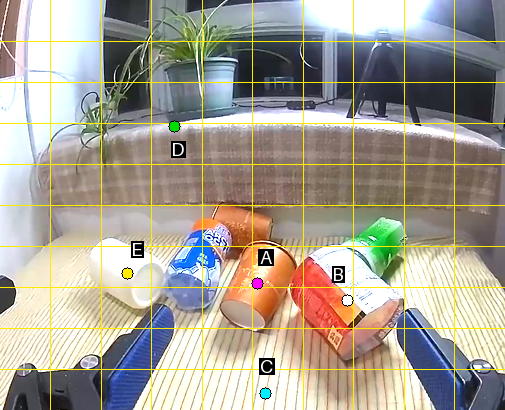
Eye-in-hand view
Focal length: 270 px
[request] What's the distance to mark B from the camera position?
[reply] I'd say 21.3 centimetres.
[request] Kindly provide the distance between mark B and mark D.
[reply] Roughly 36.5 centimetres.
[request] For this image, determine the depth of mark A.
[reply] That's 27.1 centimetres.
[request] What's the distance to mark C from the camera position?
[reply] 20.2 centimetres.
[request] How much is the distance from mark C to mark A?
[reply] That's roughly 11.4 centimetres.
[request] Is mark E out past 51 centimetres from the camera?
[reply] No.
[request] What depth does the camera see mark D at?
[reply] 42.0 centimetres.
